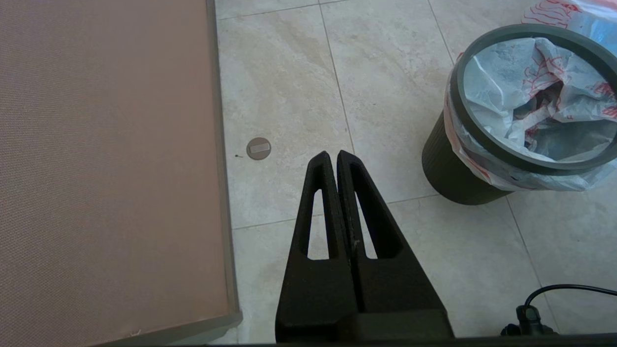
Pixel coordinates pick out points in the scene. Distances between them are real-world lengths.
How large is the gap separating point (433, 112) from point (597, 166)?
1.281ft

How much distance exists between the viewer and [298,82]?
0.857 m

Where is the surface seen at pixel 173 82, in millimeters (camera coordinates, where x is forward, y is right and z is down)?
(555, -234, -157)

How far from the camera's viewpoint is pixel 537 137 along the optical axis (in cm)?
57.4

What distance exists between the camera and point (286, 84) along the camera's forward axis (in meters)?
0.856

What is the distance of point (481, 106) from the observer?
1.689ft

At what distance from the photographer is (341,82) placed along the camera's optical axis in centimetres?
85.6

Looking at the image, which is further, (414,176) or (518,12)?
(518,12)

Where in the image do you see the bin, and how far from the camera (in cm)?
(445, 167), 62.3 cm

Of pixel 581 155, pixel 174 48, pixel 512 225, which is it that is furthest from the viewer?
pixel 512 225

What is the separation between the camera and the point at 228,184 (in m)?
0.746

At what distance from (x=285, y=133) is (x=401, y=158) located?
28.2 cm

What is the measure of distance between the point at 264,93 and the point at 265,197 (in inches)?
11.27

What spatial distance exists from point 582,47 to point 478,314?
49.3 cm

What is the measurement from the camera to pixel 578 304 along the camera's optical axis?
61.0 centimetres

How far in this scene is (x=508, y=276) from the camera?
0.636 meters

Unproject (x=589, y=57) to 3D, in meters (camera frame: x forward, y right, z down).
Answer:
(0.512, 0.443, -0.183)

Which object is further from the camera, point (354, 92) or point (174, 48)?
point (354, 92)
